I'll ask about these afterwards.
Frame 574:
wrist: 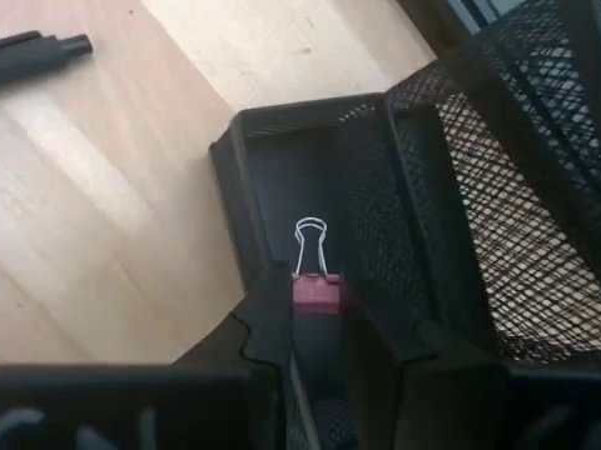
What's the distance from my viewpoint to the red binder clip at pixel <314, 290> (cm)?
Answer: It's 10.1 centimetres away.
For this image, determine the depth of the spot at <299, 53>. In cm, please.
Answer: Maybe 16.6 centimetres.
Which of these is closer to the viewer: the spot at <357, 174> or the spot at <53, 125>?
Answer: The spot at <53, 125> is nearer.
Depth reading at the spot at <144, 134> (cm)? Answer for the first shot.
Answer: Estimated at 13.8 centimetres.
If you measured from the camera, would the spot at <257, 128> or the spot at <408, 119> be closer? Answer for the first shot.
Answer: Should be the spot at <257, 128>.
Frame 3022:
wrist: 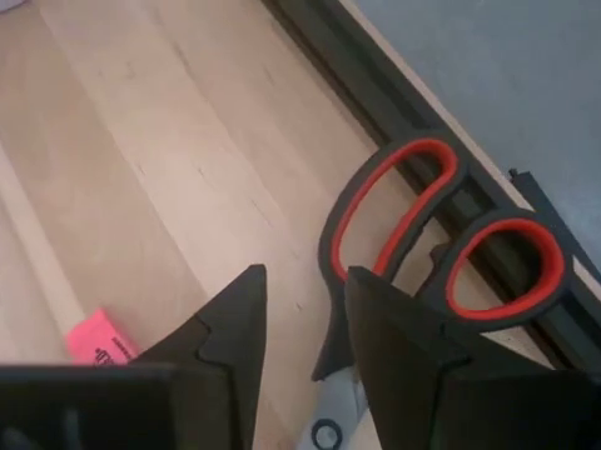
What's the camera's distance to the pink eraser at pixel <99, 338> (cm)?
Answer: I'd estimate 15.5 centimetres.
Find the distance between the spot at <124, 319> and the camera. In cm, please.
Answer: Approximately 16.2 centimetres.
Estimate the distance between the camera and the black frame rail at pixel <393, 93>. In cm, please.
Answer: 17.3 centimetres, roughly.
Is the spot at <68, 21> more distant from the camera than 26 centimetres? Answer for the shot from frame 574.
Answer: No.
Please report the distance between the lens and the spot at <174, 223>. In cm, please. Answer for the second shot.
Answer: 17.4 centimetres or so.
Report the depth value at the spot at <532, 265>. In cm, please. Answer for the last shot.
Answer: Close to 15.5 centimetres.
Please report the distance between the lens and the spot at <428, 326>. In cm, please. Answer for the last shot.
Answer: It's about 7.6 centimetres away.
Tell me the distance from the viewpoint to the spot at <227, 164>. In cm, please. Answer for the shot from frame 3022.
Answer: About 18.1 centimetres.
